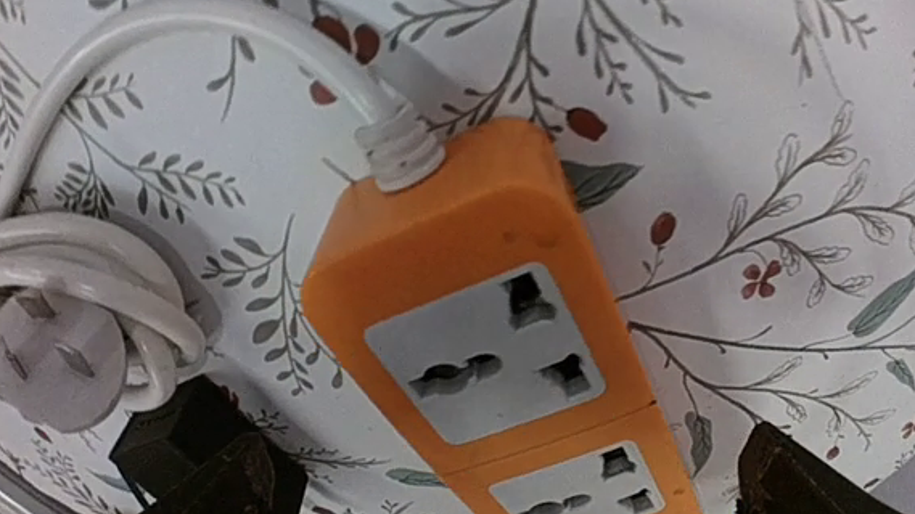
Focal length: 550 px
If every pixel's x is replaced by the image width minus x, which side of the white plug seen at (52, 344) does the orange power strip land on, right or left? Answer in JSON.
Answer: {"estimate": "left"}
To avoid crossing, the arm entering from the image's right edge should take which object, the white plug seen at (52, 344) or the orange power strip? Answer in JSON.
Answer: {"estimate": "the orange power strip"}
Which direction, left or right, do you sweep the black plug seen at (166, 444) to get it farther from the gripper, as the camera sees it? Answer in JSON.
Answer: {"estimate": "left"}
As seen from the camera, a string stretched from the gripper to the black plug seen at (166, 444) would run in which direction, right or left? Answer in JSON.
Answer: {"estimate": "left"}
